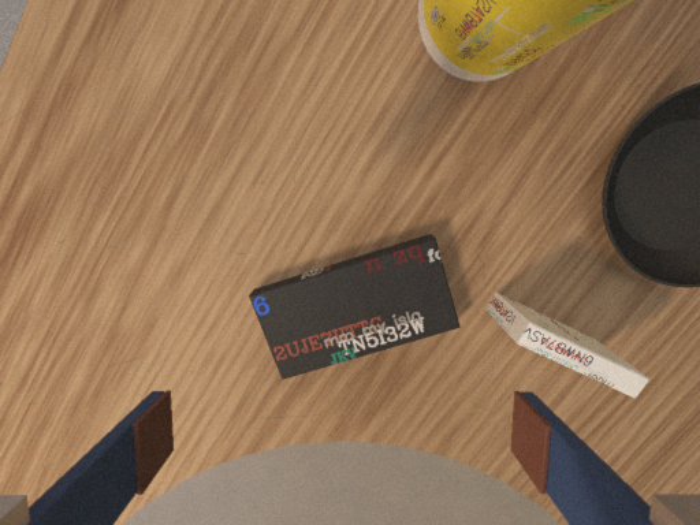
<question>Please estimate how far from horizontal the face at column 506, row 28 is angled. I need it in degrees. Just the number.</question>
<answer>90</answer>
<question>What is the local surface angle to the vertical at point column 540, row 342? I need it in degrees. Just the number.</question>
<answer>90</answer>
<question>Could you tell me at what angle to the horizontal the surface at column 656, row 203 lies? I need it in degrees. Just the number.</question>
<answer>0</answer>
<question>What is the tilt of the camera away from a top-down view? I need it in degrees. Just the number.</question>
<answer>13</answer>
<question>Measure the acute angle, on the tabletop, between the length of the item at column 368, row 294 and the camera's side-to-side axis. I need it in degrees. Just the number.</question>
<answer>18</answer>
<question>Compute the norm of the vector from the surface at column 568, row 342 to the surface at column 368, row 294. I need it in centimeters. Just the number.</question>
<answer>9.5</answer>
